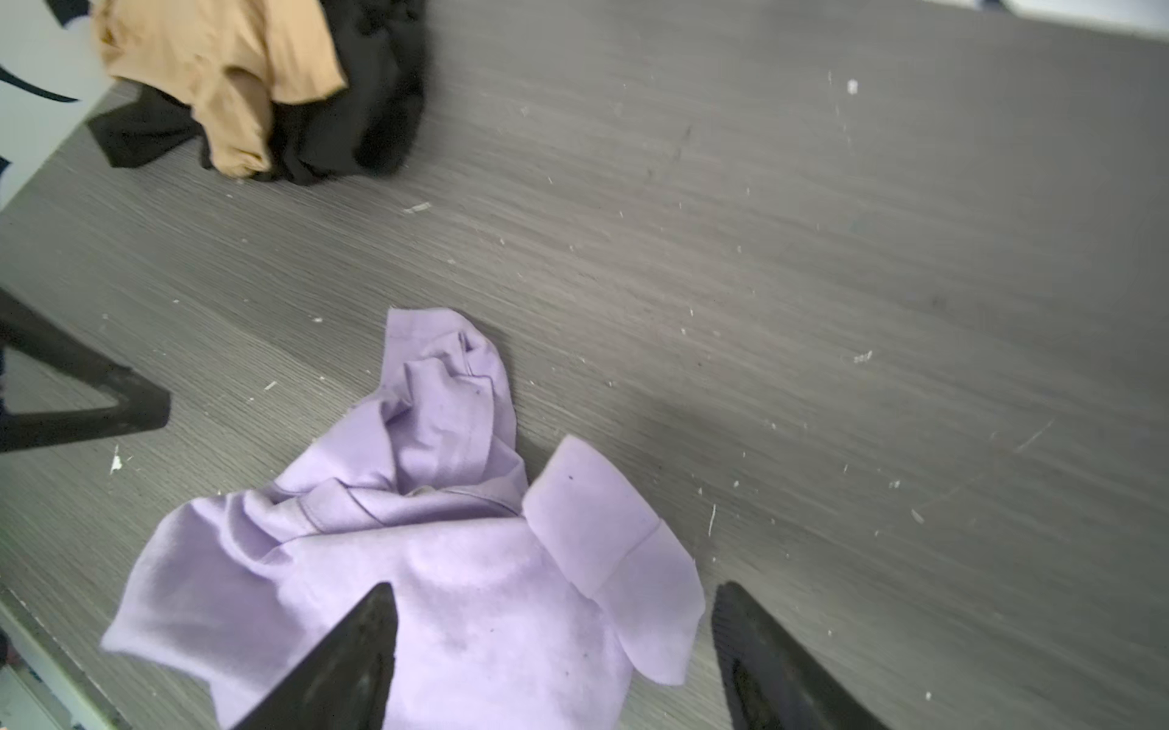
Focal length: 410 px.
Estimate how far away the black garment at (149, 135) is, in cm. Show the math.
Real size ≈ 5.7 cm
Opposite edges: (131, 103), (160, 155)
Apparent size = √((160 - 131)² + (155 - 103)²) = 60 px
Depth = focal length × real size / apparent size = 410 × 5.7 / 60 = 39.0 cm
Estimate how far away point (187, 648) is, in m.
0.17
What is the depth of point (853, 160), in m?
0.30
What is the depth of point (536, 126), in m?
0.35
